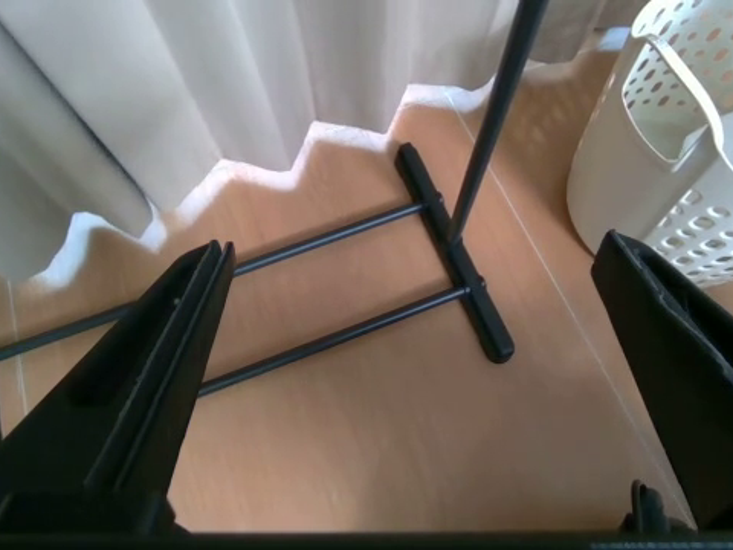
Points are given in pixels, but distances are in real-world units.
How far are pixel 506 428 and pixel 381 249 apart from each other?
347mm

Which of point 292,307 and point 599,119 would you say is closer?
point 599,119

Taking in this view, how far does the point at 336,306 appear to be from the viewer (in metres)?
0.816

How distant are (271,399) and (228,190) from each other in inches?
15.21

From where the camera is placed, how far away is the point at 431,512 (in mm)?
694

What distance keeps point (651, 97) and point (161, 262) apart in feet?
2.897

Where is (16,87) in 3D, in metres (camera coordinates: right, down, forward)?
(-0.375, -0.201, 0.539)

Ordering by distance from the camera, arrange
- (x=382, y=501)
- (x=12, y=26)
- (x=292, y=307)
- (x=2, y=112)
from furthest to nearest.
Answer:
(x=292, y=307) → (x=382, y=501) → (x=2, y=112) → (x=12, y=26)

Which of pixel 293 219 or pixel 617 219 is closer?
pixel 617 219

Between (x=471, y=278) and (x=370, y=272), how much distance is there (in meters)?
0.166

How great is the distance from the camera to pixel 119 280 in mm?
841

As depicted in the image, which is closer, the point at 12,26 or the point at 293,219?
the point at 12,26

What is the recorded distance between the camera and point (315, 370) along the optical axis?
77.6cm

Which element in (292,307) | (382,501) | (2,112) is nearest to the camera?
(2,112)

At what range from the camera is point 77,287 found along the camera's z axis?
0.838 meters

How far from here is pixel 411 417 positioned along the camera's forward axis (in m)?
0.745

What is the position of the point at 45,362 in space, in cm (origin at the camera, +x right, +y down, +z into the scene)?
(-50.4, 13.8, 78.9)

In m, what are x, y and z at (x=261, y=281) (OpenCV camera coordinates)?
(-0.173, 0.011, 0.836)

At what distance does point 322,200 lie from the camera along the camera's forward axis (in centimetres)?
89.6

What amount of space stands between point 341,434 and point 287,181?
0.455m

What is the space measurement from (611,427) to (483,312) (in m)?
0.252

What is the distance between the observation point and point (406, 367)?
2.543ft

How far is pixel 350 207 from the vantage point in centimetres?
89.1
